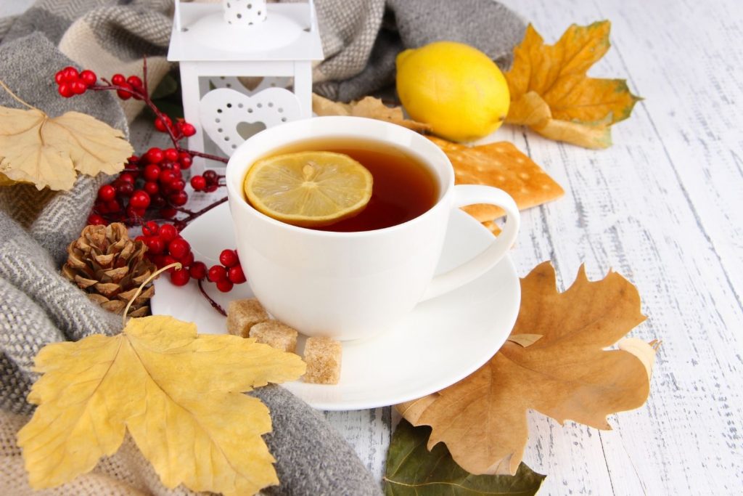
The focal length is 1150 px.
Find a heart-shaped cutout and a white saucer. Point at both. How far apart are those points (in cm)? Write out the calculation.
Heart-shaped cutout: pixel (244, 114), depth ≈ 57.1 cm
White saucer: pixel (390, 352), depth ≈ 46.2 cm
Difference across the image ≈ 12.9 cm
Depth difference = 57.1 − 46.2 = 10.9 cm
Straight-line distance = √(difference across the image² + depth difference²) = √(12.9² + 10.9²) = 16.9 cm
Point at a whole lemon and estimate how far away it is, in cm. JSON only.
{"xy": [453, 89], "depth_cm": 61.3}
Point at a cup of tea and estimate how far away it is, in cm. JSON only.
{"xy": [364, 243], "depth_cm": 42.6}
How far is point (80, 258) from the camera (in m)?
0.48
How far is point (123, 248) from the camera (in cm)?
47.9
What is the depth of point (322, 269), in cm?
43.5
